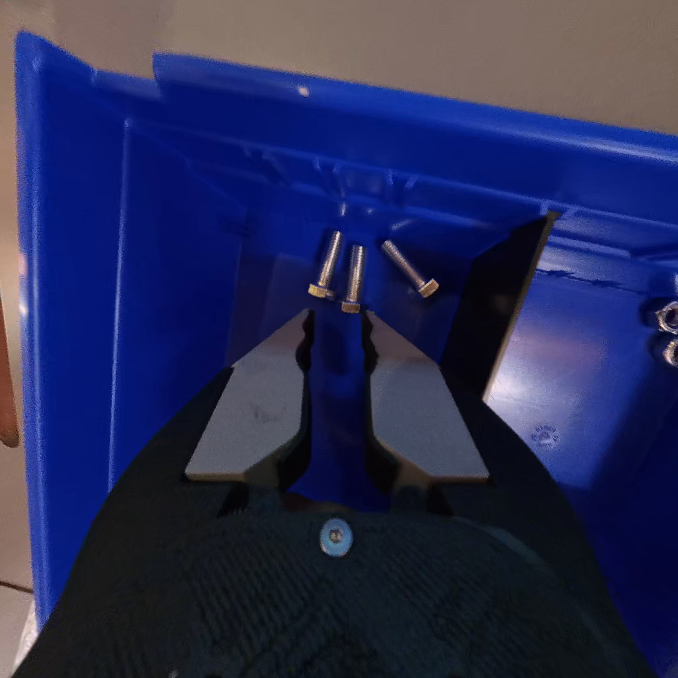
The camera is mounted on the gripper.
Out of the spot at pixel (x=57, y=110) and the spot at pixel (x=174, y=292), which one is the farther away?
The spot at pixel (x=174, y=292)
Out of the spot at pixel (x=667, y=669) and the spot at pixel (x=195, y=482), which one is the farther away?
The spot at pixel (x=667, y=669)
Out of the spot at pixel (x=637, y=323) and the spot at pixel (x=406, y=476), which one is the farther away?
The spot at pixel (x=637, y=323)
